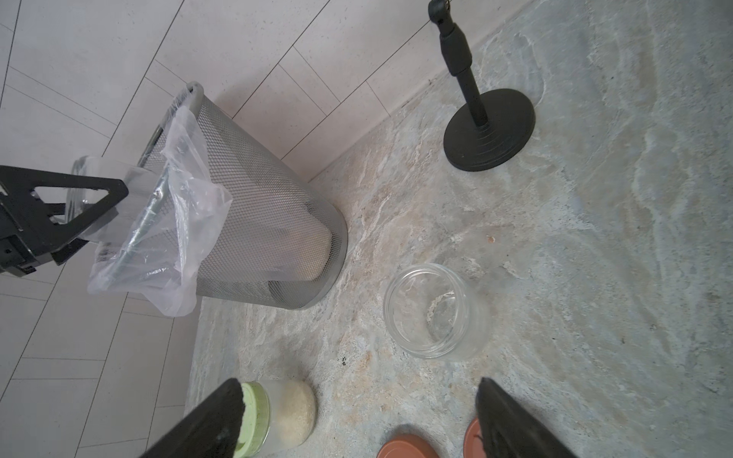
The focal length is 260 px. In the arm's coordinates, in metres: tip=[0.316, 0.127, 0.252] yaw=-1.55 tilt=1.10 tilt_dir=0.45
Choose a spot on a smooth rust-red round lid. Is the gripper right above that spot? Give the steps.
Smooth rust-red round lid: at (401, 444)
Spot straight below the gripper: (505, 388)
Gap right in the picture ≈ -0.115 m
Gap up in the picture ≈ -0.053 m
Picture right, in the arm's axes = (cos(yaw), sin(yaw)) = (cos(-1.55), sin(-1.55)) = (0.021, -1.000)
Picture up, in the arm's axes = (-sin(yaw), cos(yaw)) = (1.000, 0.021)
Move = gap right · picture right + gap up · picture up = -0.115 · (0.021, -1.000) + (-0.053) · (1.000, 0.021) = (-0.055, 0.114) m
Goal = tip + move = (0.316, 0.127) + (-0.055, 0.114) = (0.261, 0.241) m
Length of the move = √((-0.055)² + 0.114²) = 0.127 m
Lined up (within 0.02 m)? 0.127 ≥ 0.02, so no
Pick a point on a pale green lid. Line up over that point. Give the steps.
Pale green lid: at (255, 420)
Spot straight below the gripper: (505, 388)
Gap right in the picture ≈ -0.259 m
Gap up in the picture ≈ -0.034 m
Picture right, in the arm's axes = (cos(yaw), sin(yaw)) = (cos(-1.55), sin(-1.55)) = (0.021, -1.000)
Picture up, in the arm's axes = (-sin(yaw), cos(yaw)) = (1.000, 0.021)
Move = gap right · picture right + gap up · picture up = -0.259 · (0.021, -1.000) + (-0.034) · (1.000, 0.021) = (-0.039, 0.258) m
Goal = tip + move = (0.316, 0.127) + (-0.039, 0.258) = (0.277, 0.385) m
Length of the move = √((-0.039)² + 0.258²) = 0.261 m
Lined up before moving (within 0.02 m)? 0.261 ≥ 0.02, so no
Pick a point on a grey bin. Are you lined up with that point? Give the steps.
Grey bin: at (273, 263)
Spot straight below the gripper: (505, 388)
Gap right in the picture ≈ -0.247 m
Gap up in the picture ≈ 0.151 m
Picture right, in the arm's axes = (cos(yaw), sin(yaw)) = (cos(-1.55), sin(-1.55)) = (0.021, -1.000)
Picture up, in the arm's axes = (-sin(yaw), cos(yaw)) = (1.000, 0.021)
Move = gap right · picture right + gap up · picture up = -0.247 · (0.021, -1.000) + 0.151 · (1.000, 0.021) = (0.146, 0.250) m
Goal = tip + move = (0.316, 0.127) + (0.146, 0.250) = (0.462, 0.377) m
Length of the move = √(0.146² + 0.250²) = 0.290 m
Lined up (within 0.02 m)? 0.290 ≥ 0.02, so no
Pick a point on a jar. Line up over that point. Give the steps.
Jar: at (278, 420)
Spot straight below the gripper: (505, 388)
Gap right in the picture ≈ -0.260 m
Gap up in the picture ≈ -0.037 m
Picture right, in the arm's axes = (cos(yaw), sin(yaw)) = (cos(-1.55), sin(-1.55)) = (0.021, -1.000)
Picture up, in the arm's axes = (-sin(yaw), cos(yaw)) = (1.000, 0.021)
Move = gap right · picture right + gap up · picture up = -0.260 · (0.021, -1.000) + (-0.037) · (1.000, 0.021) = (-0.042, 0.259) m
Goal = tip + move = (0.316, 0.127) + (-0.042, 0.259) = (0.274, 0.386) m
Length of the move = √((-0.042)² + 0.259²) = 0.262 m
Lined up before moving (within 0.02 m)? 0.262 ≥ 0.02, so no
